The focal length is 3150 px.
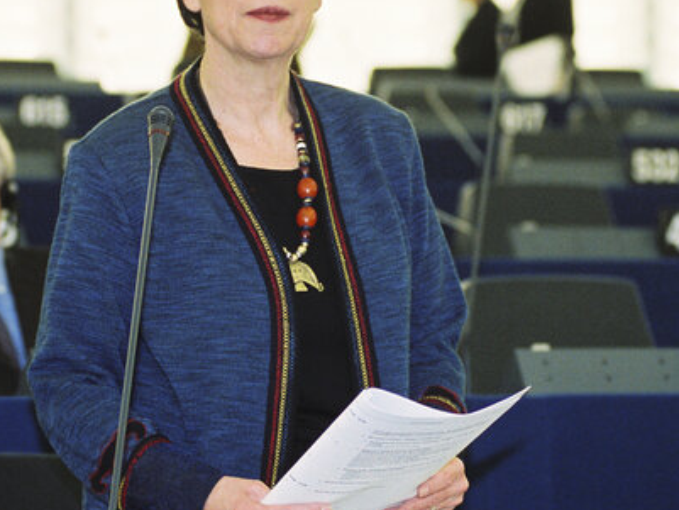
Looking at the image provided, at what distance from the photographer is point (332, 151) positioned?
3.37 m

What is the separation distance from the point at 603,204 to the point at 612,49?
11130 mm

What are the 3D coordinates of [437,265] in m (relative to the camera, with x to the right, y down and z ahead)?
(0.11, 0.01, 3.45)

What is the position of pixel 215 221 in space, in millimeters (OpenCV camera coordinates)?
(-125, -34, 3195)

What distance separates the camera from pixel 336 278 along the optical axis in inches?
127

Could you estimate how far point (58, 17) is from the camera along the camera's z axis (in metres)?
19.9

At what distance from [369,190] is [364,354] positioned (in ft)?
0.73

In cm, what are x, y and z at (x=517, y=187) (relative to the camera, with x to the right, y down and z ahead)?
(54, -21, 957)

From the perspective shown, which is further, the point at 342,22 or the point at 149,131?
the point at 342,22

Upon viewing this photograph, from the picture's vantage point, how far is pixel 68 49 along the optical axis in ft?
65.2

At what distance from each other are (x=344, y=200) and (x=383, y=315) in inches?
5.7

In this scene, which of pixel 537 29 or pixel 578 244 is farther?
pixel 537 29

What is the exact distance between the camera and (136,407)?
3217 millimetres

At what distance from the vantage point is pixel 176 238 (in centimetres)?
319

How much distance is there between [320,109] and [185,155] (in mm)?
234

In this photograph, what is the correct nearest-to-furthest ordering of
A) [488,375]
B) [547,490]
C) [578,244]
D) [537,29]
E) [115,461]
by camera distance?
[115,461], [547,490], [488,375], [578,244], [537,29]

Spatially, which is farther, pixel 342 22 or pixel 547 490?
pixel 342 22

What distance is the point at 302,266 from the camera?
323cm

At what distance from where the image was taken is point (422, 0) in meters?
20.5

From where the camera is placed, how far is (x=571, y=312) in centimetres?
691

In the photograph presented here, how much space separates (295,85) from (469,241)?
609 cm

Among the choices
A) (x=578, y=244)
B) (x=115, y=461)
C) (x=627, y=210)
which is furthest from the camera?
(x=627, y=210)

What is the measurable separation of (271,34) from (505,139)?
30.2 feet
